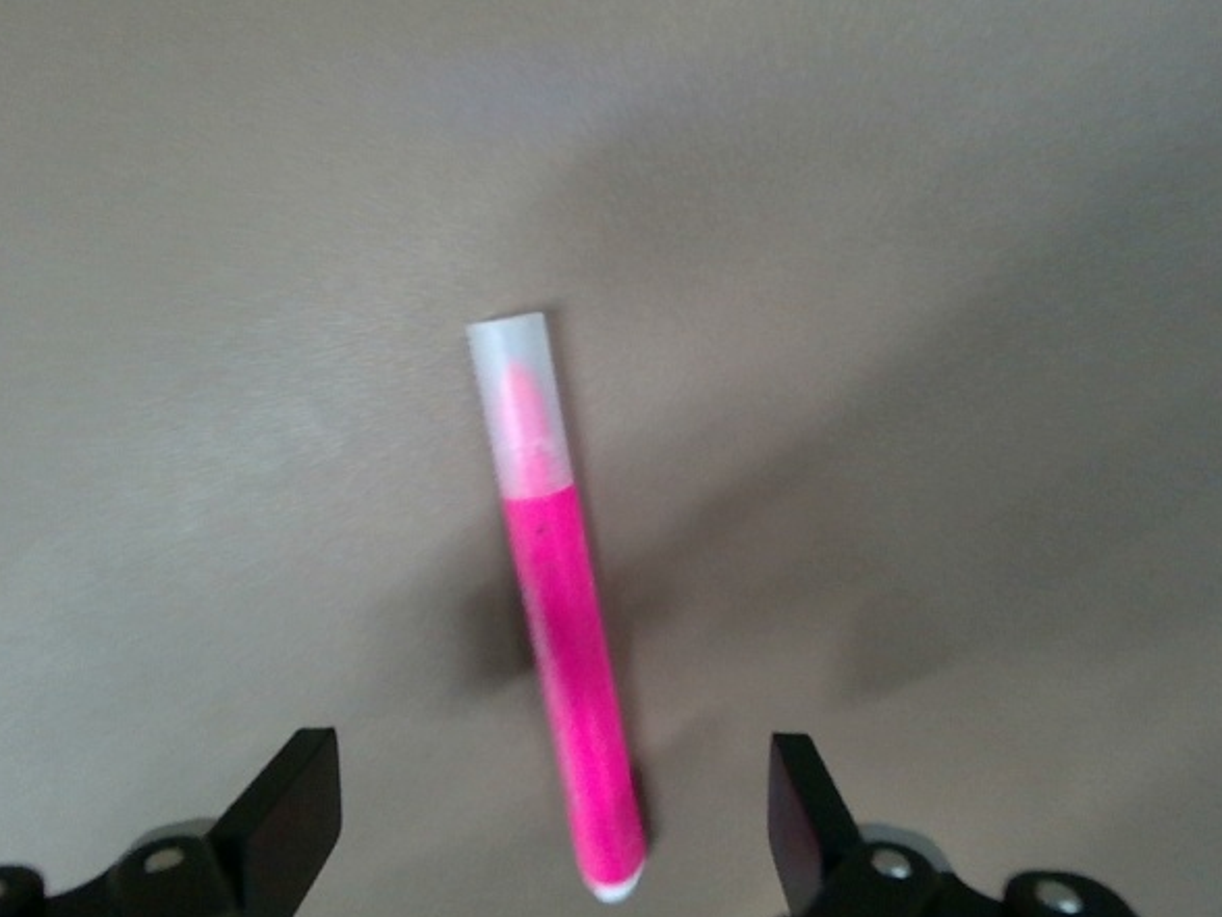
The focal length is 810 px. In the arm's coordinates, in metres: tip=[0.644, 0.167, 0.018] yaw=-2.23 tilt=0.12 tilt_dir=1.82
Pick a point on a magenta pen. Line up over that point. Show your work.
Magenta pen: at (558, 635)
Spot straight below the gripper: (567, 731)
Error right in the picture: about -0.001 m
Error up in the picture: about 0.024 m
Picture right, in the arm's axes = (cos(yaw), sin(yaw)) = (cos(-2.23), sin(-2.23)) = (-0.612, -0.790)
Picture up, in the arm's axes = (-sin(yaw), cos(yaw)) = (0.790, -0.612)
Move = error right * picture right + error up * picture up = -0.001 * (-0.612, -0.790) + 0.024 * (0.790, -0.612) = (0.020, -0.014) m
New position = tip + move = (0.644, 0.167) + (0.020, -0.014) = (0.664, 0.153) m
Length of the move = sqrt(0.020^2 + (-0.014)^2) = 0.024 m
Lined up already (within 0.02 m)? 0.024 >= 0.02, so no
